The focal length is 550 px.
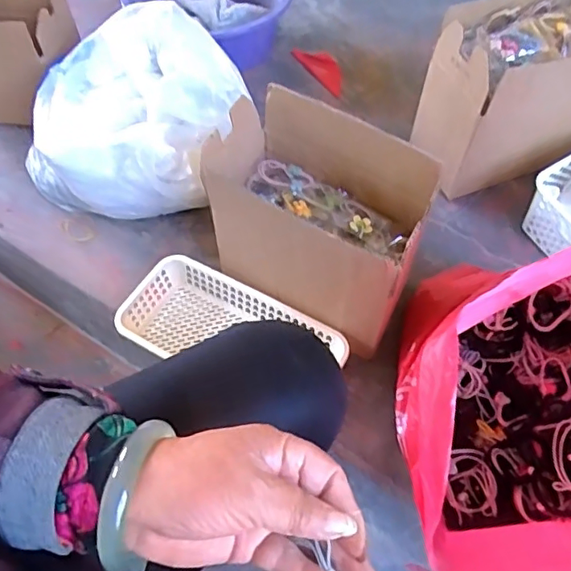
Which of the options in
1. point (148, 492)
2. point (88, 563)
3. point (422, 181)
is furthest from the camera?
point (422, 181)

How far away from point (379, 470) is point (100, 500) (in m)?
0.421

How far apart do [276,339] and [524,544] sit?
0.876ft

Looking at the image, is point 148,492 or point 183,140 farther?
point 183,140

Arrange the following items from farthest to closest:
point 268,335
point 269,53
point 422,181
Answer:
point 269,53 > point 422,181 > point 268,335

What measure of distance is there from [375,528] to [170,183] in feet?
1.771

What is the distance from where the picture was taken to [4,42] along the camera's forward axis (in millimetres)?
814

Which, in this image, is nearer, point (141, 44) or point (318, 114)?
point (318, 114)

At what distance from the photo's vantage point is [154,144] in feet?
2.356

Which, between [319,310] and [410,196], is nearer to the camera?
[410,196]

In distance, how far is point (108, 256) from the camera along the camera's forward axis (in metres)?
0.780

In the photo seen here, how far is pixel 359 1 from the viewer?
3.712 feet

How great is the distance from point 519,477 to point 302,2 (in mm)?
911

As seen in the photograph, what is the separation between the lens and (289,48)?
41.83 inches

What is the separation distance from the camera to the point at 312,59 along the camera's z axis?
1024mm

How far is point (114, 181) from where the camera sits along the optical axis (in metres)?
0.734

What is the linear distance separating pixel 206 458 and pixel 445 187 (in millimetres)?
637

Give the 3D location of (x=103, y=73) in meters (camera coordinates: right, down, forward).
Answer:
(-0.267, -0.311, 0.811)

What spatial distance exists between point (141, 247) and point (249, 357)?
0.403 meters

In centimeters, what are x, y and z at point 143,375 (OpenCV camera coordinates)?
(-11.0, 7.0, 42.7)

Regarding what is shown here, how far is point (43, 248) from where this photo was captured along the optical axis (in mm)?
796

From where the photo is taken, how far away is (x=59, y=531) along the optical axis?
27.9 cm

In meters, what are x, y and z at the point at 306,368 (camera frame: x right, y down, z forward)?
(0.016, 0.063, 0.419)
